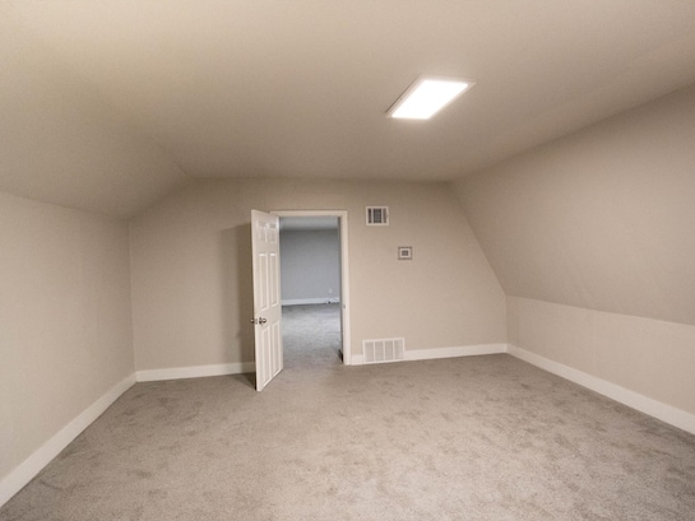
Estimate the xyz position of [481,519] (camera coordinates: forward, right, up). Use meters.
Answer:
(2.01, 0.73, -1.41)

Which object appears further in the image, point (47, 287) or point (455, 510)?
point (47, 287)

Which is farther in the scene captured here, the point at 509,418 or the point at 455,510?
the point at 509,418

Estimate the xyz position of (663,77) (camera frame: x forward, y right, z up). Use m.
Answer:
(1.99, 1.70, 0.99)

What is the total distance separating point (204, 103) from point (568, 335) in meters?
4.16

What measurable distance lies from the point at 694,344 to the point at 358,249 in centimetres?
337

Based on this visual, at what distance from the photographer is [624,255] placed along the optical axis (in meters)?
3.06

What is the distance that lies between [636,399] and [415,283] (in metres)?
2.59

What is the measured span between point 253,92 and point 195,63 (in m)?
0.39

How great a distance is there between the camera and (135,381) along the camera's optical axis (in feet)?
14.5

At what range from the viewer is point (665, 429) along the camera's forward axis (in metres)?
2.88

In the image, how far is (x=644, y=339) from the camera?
3.26 m

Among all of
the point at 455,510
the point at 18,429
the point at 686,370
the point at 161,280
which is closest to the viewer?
the point at 455,510

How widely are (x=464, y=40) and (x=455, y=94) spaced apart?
59cm

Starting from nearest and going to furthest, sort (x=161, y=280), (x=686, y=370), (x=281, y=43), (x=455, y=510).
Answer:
(x=281, y=43), (x=455, y=510), (x=686, y=370), (x=161, y=280)

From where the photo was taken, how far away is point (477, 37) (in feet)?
5.48

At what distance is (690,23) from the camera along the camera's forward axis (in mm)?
1550

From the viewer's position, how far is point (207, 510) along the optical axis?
7.12ft

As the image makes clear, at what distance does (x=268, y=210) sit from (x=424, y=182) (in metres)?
2.08

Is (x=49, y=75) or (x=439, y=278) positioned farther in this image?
(x=439, y=278)

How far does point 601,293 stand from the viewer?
3.55 m

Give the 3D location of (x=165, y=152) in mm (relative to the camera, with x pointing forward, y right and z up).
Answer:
(3372, -1613, 959)

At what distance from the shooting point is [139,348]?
14.6 feet
